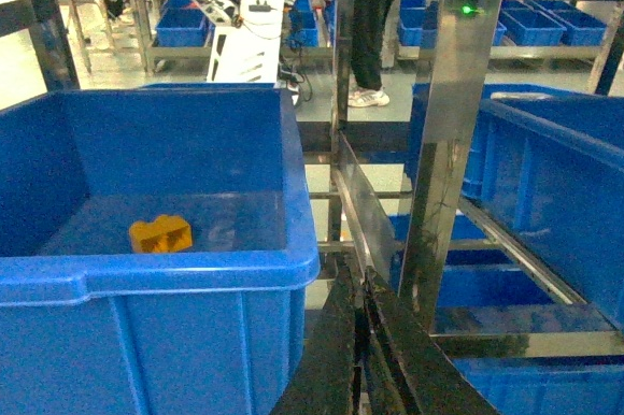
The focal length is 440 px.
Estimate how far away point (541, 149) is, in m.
0.52
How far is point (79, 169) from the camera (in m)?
0.66
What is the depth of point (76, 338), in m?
0.23
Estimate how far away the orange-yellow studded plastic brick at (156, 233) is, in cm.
50.9
